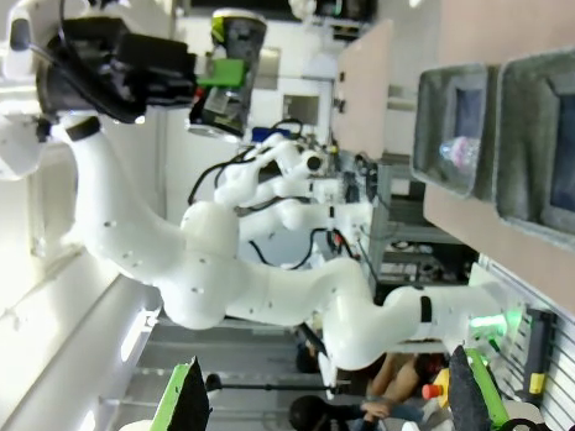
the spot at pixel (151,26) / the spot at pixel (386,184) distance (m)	3.9
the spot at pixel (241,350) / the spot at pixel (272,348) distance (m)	0.4
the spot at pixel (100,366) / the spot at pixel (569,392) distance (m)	3.8
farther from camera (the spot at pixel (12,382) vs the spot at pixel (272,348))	spot at pixel (272,348)
